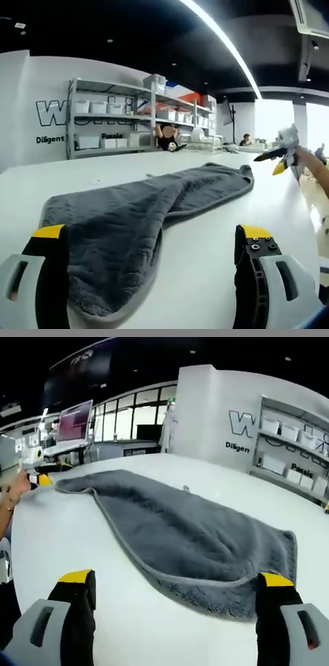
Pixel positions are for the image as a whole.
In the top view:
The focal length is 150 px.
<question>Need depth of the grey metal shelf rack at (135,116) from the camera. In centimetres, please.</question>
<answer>It's roughly 244.3 cm from the lens.</answer>
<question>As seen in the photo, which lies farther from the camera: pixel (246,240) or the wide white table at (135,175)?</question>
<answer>I think the wide white table at (135,175).</answer>
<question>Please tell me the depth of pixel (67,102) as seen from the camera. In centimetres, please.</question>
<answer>Estimated at 199.1 cm.</answer>
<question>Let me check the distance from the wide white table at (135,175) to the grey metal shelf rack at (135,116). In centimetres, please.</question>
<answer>They're about 214.9 cm apart.</answer>
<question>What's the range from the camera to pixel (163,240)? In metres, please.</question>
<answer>Looks like 0.191 m.</answer>
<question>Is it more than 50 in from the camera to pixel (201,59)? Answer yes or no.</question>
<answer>Yes.</answer>
